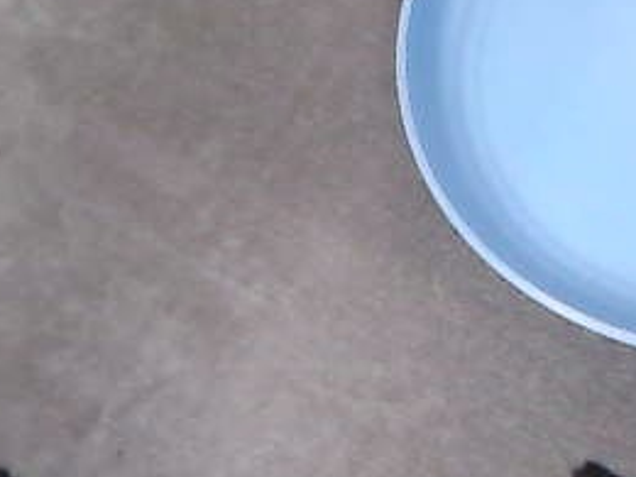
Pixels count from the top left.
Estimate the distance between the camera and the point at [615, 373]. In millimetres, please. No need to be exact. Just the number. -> 312
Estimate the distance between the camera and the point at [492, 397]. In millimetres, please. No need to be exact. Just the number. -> 320
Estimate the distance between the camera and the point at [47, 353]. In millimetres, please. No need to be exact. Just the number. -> 368
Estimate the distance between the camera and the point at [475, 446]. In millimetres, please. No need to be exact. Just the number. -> 317
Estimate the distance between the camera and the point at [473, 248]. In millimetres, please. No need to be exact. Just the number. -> 317
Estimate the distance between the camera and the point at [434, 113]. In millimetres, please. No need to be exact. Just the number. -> 339
